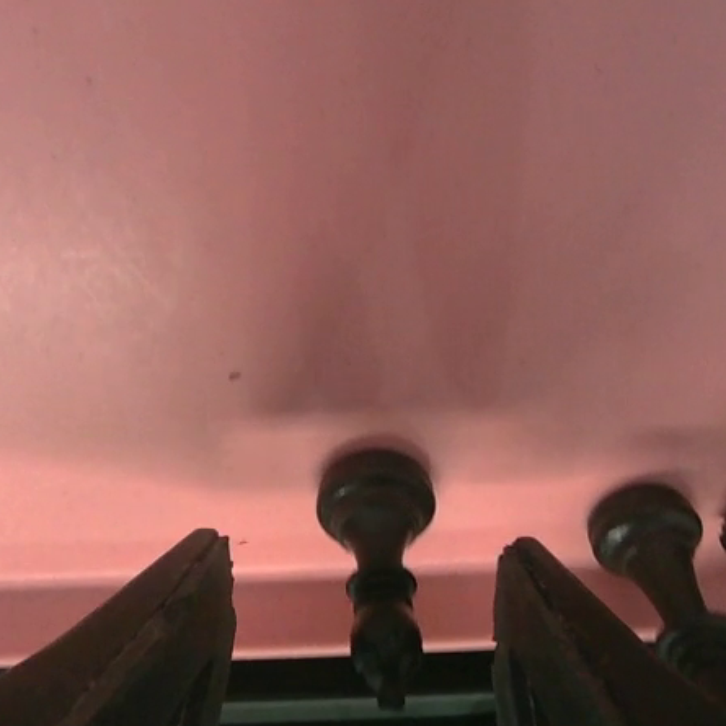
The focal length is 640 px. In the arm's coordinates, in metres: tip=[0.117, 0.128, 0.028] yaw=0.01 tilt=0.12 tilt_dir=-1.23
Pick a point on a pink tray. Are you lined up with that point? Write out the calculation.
Pink tray: at (194, 222)
Spot straight below the gripper: (371, 571)
Gap right in the picture ≈ -0.023 m
Gap up in the picture ≈ 0.048 m
Picture right, in the arm's axes = (cos(yaw), sin(yaw)) = (cos(0.01), sin(0.01)) = (1.000, 0.010)
Picture up, in the arm's axes = (-sin(yaw), cos(yaw)) = (-0.010, 1.000)
Move = gap right × picture right + gap up × picture up = -0.023 × (1.000, 0.010) + 0.048 × (-0.010, 1.000) = (-0.023, 0.048) m
New position = tip + move = (0.117, 0.128) + (-0.023, 0.048) = (0.094, 0.176) m
Distance to move = √((-0.023)² + 0.048²) = 0.053 m
Lined up (within 0.02 m)? 0.053 ≥ 0.02, so no
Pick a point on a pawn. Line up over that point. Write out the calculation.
Pawn: at (376, 501)
Spot straight below the gripper: (371, 571)
Gap right in the picture ≈ 0.001 m
Gap up in the picture ≈ 0.005 m
Picture right, in the arm's axes = (cos(yaw), sin(yaw)) = (cos(0.01), sin(0.01)) = (1.000, 0.010)
Picture up, in the arm's axes = (-sin(yaw), cos(yaw)) = (-0.010, 1.000)
Move = gap right × picture right + gap up × picture up = 0.001 × (1.000, 0.010) + 0.005 × (-0.010, 1.000) = (0.001, 0.005) m
New position = tip + move = (0.117, 0.128) + (0.001, 0.005) = (0.118, 0.133) m
Distance to move = √(0.001² + 0.005²) = 0.005 m
Already lined up (within 0.02 m)? 0.005 < 0.02, so yes
